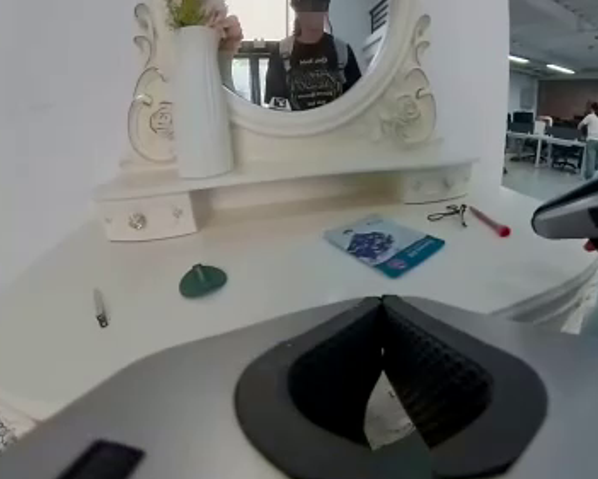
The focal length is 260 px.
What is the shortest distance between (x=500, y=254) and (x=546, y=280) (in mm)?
72

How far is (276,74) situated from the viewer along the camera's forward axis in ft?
1.51

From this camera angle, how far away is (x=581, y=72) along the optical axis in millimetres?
2340

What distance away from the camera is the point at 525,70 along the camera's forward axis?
2.84 meters

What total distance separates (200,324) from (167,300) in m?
0.06

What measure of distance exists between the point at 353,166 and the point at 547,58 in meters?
5.70

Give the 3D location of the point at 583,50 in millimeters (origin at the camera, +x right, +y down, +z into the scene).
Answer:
(5006, -3267, 1900)

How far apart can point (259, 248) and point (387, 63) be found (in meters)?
0.45

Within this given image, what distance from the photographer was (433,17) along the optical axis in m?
0.39

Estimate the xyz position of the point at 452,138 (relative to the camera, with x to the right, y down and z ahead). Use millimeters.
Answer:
(378, -246, 528)

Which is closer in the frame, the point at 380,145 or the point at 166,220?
the point at 166,220

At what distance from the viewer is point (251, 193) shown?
0.54 metres

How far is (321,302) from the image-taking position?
277mm

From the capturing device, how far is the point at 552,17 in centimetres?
146.4

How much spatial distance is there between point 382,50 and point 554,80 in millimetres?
6148

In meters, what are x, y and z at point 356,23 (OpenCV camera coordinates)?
(0.096, -0.460, 0.418)

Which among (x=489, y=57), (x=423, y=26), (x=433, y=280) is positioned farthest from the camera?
(x=489, y=57)

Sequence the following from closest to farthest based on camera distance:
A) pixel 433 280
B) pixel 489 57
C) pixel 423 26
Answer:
pixel 433 280
pixel 423 26
pixel 489 57

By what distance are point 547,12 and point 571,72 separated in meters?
2.54

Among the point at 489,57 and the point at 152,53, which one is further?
the point at 489,57

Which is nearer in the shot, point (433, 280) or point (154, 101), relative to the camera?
point (433, 280)

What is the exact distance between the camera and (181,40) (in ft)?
1.08

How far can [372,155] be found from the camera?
0.53 m
